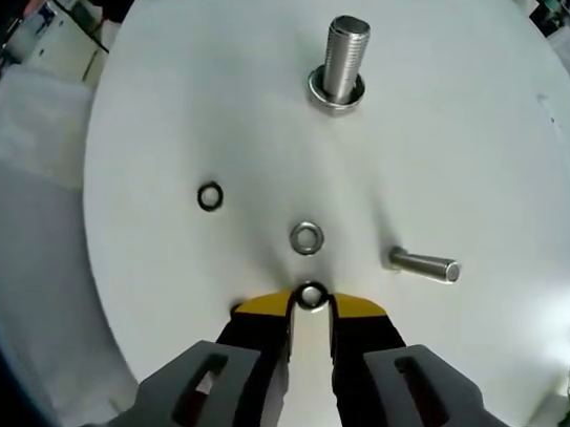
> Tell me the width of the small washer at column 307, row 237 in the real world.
1.9 cm
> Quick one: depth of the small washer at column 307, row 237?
12.6 cm
